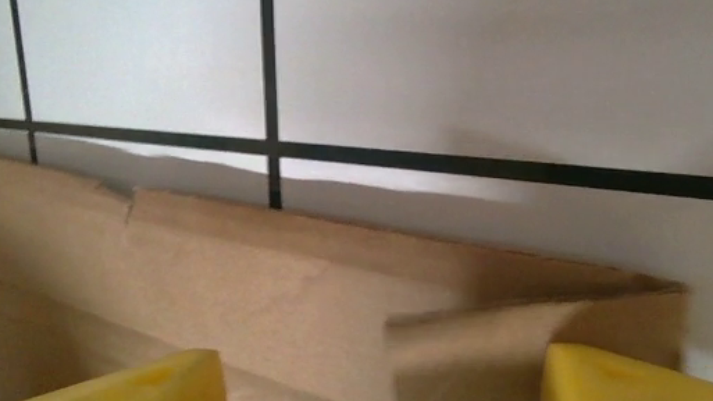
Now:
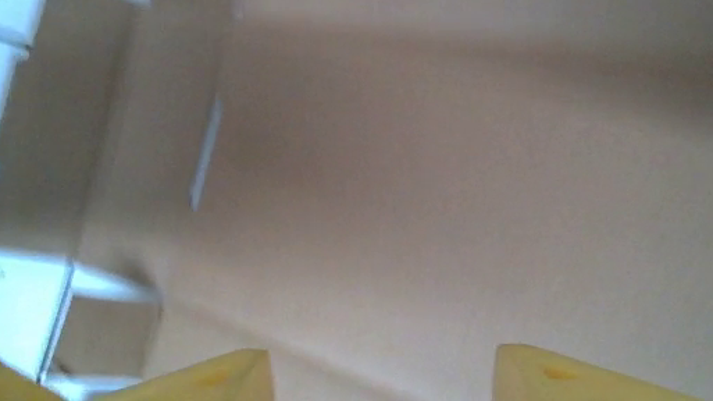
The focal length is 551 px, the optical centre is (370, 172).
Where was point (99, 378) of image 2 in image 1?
out of view
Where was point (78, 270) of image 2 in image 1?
out of view
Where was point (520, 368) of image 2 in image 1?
on the gripper
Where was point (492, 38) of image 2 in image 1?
[67, 256]
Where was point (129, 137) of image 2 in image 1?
out of view
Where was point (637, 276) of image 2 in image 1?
out of view
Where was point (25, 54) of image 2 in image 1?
out of view
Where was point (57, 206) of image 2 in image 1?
out of view
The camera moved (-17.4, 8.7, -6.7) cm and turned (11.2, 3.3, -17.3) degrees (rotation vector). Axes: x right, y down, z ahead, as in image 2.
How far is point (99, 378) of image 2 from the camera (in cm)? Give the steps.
Same point in image 1: out of view, so can't triangulate
Depth ≈ 31.0 cm
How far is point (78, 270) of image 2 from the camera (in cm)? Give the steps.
Same point in image 1: out of view, so can't triangulate
Depth ≈ 32.8 cm
